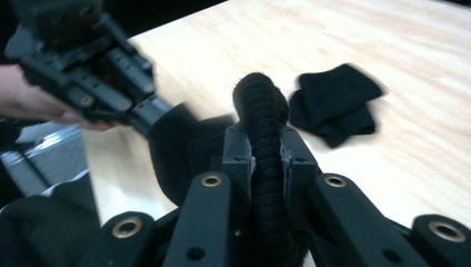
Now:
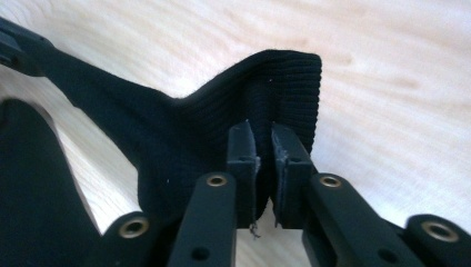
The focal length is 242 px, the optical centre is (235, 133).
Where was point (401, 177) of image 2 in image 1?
out of view
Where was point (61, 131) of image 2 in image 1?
hidden
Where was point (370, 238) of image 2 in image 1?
on the gripper
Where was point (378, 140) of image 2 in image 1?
out of view
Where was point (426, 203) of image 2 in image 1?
out of view
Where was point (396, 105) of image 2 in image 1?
out of view
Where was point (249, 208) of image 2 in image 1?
on the gripper
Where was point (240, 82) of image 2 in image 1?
moved
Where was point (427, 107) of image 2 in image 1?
out of view
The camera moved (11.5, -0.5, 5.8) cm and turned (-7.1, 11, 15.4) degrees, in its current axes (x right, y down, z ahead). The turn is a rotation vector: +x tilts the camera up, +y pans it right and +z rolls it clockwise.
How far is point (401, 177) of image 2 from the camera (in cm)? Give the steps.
Match in image 1: out of view, so can't triangulate
Depth by eye ≈ 14.6 cm
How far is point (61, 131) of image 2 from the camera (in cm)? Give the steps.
Match in image 1: hidden, so can't triangulate
Depth by eye ≈ 19.6 cm
